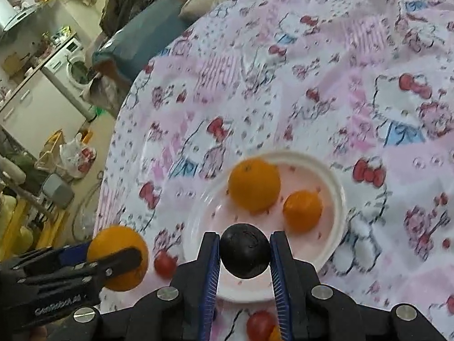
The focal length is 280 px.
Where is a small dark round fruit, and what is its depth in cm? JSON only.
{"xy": [244, 245], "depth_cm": 11.4}
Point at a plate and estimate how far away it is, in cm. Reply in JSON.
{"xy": [214, 213], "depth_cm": 36.8}
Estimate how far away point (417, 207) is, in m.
0.238
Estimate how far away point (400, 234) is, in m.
0.240
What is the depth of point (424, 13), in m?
0.390
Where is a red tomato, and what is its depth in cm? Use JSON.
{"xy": [259, 325], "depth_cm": 23.5}
